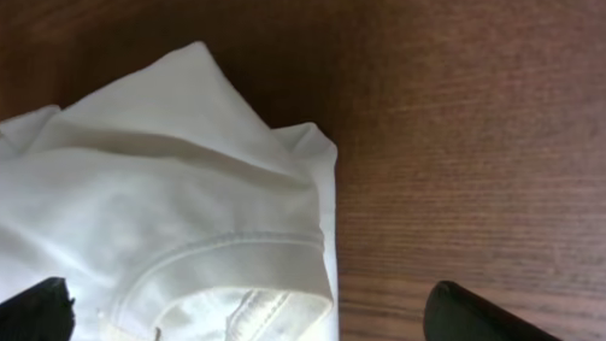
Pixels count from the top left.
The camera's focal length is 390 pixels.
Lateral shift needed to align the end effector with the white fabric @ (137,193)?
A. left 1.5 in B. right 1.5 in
A.

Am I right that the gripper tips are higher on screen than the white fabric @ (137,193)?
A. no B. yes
A.

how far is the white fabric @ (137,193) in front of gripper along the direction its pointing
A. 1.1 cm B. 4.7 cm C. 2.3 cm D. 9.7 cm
B.

